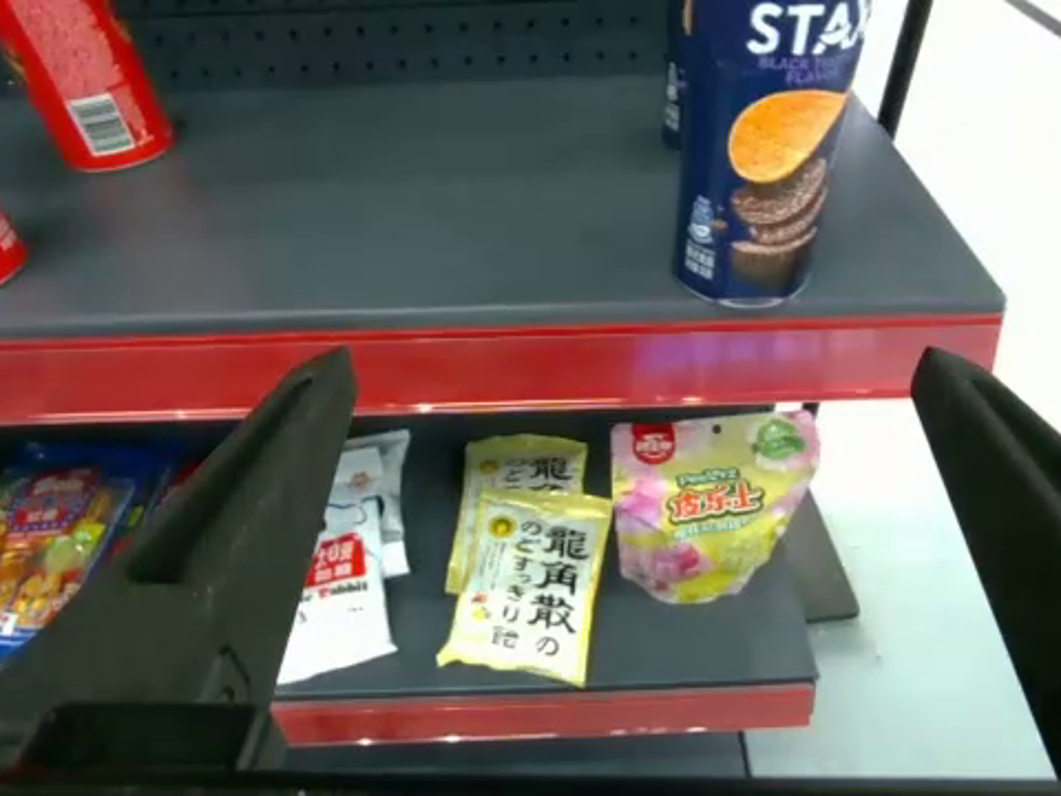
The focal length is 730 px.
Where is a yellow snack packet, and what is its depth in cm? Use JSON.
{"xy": [520, 631], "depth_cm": 65.4}
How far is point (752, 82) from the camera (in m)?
0.262
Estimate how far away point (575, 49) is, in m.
0.531
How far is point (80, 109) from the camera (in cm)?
42.0
